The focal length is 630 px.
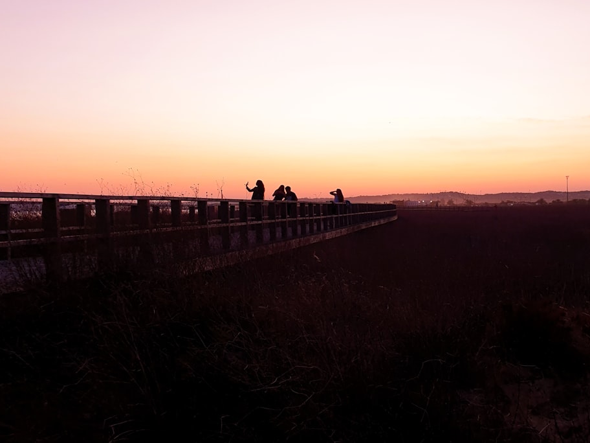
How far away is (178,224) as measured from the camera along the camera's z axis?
8959 millimetres

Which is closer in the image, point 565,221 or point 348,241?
point 348,241

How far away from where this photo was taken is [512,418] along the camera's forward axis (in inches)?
231

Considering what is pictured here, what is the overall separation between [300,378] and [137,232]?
3.41 metres

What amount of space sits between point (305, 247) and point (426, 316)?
351 inches

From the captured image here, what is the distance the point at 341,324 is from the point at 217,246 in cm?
344

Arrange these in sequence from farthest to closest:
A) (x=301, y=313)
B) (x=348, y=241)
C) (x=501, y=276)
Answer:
1. (x=348, y=241)
2. (x=501, y=276)
3. (x=301, y=313)

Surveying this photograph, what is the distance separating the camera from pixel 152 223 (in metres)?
8.59

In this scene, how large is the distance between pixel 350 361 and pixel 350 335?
98 cm

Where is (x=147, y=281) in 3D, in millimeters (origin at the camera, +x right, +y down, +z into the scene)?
(-1568, 638, 6629)

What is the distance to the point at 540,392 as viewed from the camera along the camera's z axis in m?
6.65

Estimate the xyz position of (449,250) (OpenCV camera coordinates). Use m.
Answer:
(5.36, 1.02, 21.85)

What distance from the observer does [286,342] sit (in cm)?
610

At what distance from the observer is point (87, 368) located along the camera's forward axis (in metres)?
5.26

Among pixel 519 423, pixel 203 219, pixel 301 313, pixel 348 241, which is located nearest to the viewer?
pixel 519 423

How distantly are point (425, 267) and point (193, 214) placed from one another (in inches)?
221

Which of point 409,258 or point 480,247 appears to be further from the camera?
point 480,247

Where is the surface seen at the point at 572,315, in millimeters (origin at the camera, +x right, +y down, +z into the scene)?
(3976, 1341, 9053)

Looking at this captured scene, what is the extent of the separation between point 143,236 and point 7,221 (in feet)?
6.01

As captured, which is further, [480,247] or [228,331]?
[480,247]

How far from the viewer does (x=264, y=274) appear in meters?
10.2

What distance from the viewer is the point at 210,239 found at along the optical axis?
399 inches

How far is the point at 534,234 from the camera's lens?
106 ft
